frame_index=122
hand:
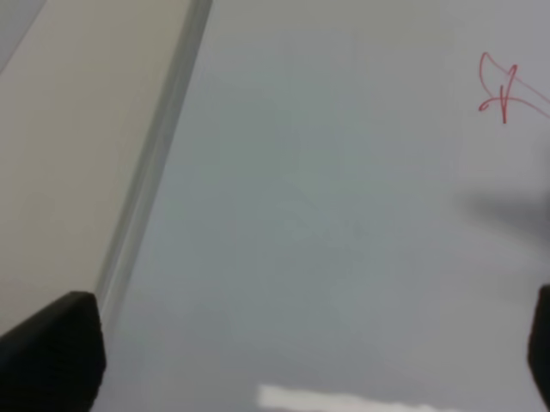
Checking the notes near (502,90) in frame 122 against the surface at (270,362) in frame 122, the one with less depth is the surface at (270,362) in frame 122.
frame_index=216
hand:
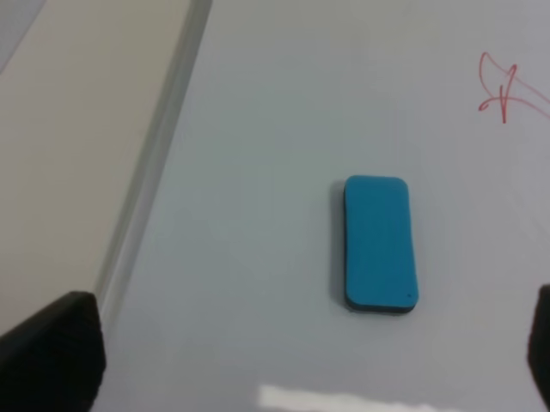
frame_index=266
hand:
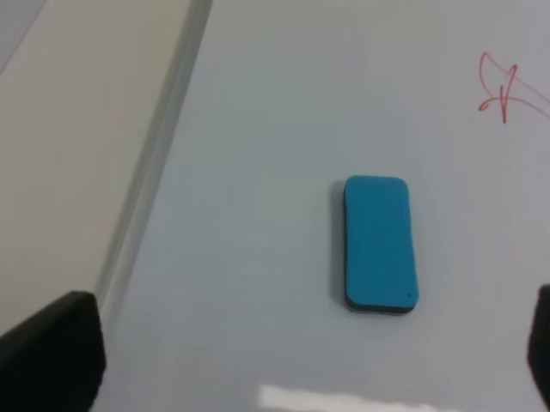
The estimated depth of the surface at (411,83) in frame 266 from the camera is 0.473 m.
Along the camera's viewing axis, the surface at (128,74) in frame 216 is 0.461 m out.
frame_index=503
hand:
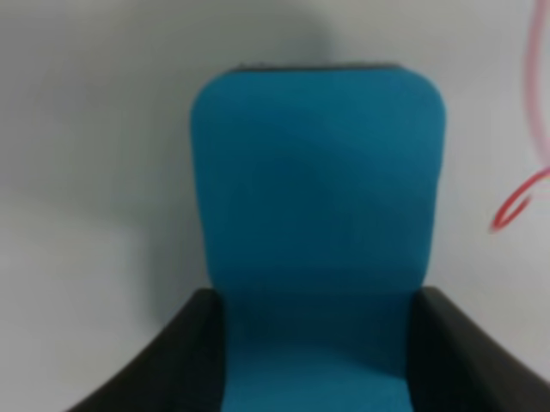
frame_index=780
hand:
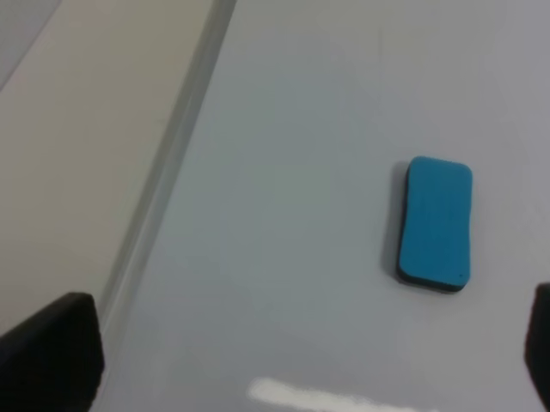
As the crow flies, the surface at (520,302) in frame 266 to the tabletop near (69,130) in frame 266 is 0.363 m.
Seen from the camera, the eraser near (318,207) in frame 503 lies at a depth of 0.115 m.
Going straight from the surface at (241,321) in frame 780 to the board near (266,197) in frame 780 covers 0.102 m.
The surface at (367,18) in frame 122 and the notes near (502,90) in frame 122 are 0.148 m apart.
